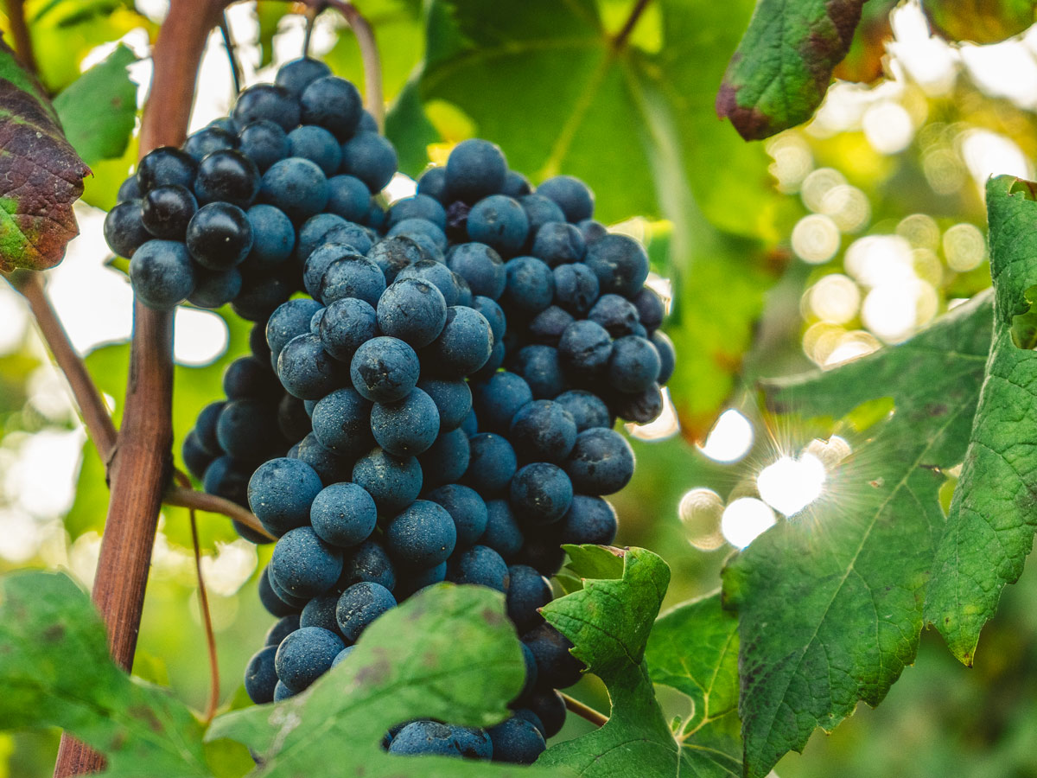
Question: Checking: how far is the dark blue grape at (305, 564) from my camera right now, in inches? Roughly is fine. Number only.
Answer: 11

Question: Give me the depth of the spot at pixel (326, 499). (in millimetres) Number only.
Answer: 274

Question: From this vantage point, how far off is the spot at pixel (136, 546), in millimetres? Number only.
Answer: 296

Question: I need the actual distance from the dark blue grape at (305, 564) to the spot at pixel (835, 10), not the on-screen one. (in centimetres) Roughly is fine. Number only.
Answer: 18

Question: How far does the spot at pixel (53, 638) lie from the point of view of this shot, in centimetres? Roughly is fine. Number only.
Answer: 24

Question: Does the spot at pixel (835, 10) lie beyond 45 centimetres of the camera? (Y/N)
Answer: N

